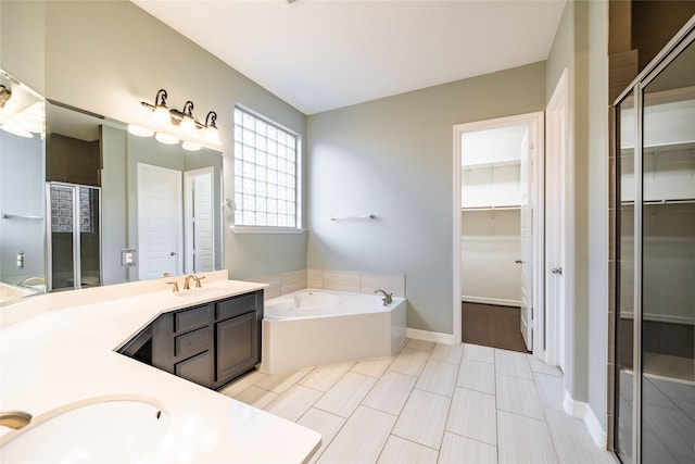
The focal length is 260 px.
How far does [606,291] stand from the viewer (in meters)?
1.39

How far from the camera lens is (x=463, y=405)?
182cm

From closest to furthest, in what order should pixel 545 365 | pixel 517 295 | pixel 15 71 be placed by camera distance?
pixel 15 71 → pixel 545 365 → pixel 517 295

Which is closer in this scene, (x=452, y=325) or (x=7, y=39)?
(x=7, y=39)

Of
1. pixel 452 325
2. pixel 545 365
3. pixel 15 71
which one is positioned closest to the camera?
pixel 15 71

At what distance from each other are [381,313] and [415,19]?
246 cm

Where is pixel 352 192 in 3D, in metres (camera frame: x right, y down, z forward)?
(0.06, -0.49, 3.33)

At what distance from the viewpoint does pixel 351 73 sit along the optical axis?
2.69m

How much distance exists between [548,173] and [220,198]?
3015 millimetres

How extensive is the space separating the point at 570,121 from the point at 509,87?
1.09 m

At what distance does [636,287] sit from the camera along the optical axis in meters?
1.21

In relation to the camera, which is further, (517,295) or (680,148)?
(517,295)

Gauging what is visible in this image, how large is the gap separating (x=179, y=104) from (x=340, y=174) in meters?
1.80

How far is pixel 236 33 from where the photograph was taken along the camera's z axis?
217cm

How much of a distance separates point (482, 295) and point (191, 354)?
429cm

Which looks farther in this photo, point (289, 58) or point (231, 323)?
point (289, 58)

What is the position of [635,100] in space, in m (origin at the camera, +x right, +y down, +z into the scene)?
(1.33, -0.61, 1.22)

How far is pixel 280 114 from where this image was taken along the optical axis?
3211mm

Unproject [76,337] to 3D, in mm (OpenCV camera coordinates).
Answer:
(-1164, 452, 1135)

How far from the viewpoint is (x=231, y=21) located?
205cm

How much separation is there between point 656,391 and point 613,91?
1.43m

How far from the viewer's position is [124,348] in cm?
113

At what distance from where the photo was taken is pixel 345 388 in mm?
2029
